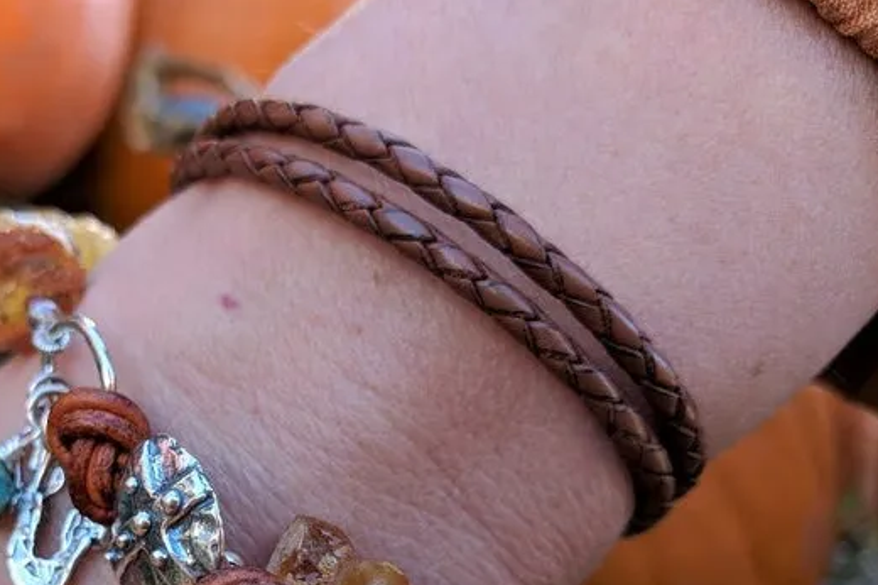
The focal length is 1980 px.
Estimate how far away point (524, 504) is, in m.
0.198
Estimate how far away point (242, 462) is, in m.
0.195
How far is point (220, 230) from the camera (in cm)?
20.5
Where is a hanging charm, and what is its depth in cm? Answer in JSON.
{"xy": [26, 469], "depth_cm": 20.5}
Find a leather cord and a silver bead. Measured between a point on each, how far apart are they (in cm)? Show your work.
Leather cord: pixel (495, 235), depth ≈ 18.6 cm
Silver bead: pixel (166, 530), depth ≈ 18.0 cm
Offset across the image ≈ 4.1 cm
Depth offset = 18.6 - 18.0 = 0.6 cm
Total distance = √(offset across the image² + depth offset²) = √(4.1² + 0.6²) = 4.1 cm
